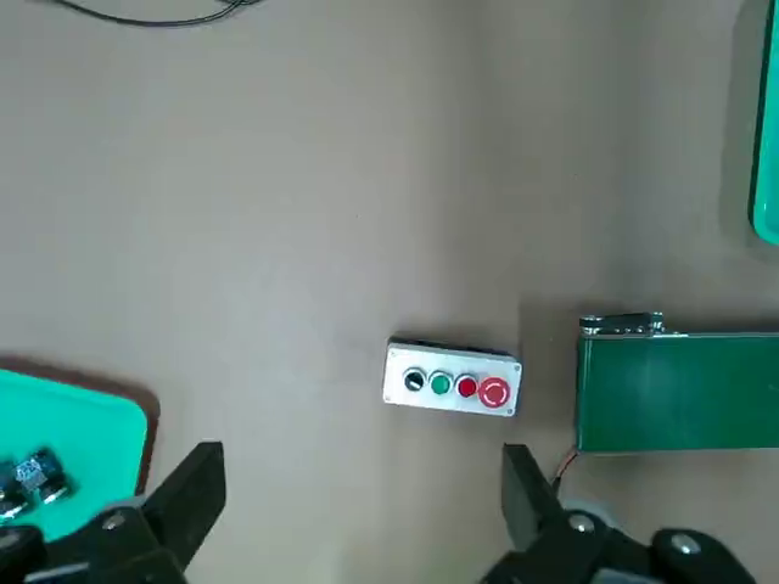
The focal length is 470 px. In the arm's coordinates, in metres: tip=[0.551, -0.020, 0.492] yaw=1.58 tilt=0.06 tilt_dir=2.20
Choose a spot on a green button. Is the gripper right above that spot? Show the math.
Green button: pixel (442, 382)
Where the gripper would land: (375, 301)
Gap right in the picture ~ 0.081 m
Gap up in the picture ~ -0.094 m
Picture right, in the arm's axes = (cos(yaw), sin(yaw)) = (cos(1.58), sin(1.58)) = (-0.009, 1.000)
Picture up, in the arm's axes = (-sin(yaw), cos(yaw)) = (-1.000, -0.009)
Move = gap right * picture right + gap up * picture up = 0.081 * (-0.009, 1.000) + (-0.094) * (-1.000, -0.009) = (0.093, 0.082) m
Target = tip + move = (0.551, -0.020) + (0.093, 0.082) = (0.644, 0.062) m
Distance to move = sqrt(0.093**2 + 0.082**2) = 0.124 m
Lined up (within 0.02 m)? 0.124 >= 0.02, so no
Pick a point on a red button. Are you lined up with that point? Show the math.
Red button: pixel (493, 392)
Where the gripper would land: (375, 301)
Gap right in the picture ~ 0.143 m
Gap up in the picture ~ -0.104 m
Picture right, in the arm's axes = (cos(yaw), sin(yaw)) = (cos(1.58), sin(1.58)) = (-0.009, 1.000)
Picture up, in the arm's axes = (-sin(yaw), cos(yaw)) = (-1.000, -0.009)
Move = gap right * picture right + gap up * picture up = 0.143 * (-0.009, 1.000) + (-0.104) * (-1.000, -0.009) = (0.103, 0.144) m
Target = tip + move = (0.551, -0.020) + (0.103, 0.144) = (0.654, 0.124) m
Distance to move = sqrt(0.103**2 + 0.144**2) = 0.177 m
Lined up (within 0.02 m)? 0.177 >= 0.02, so no
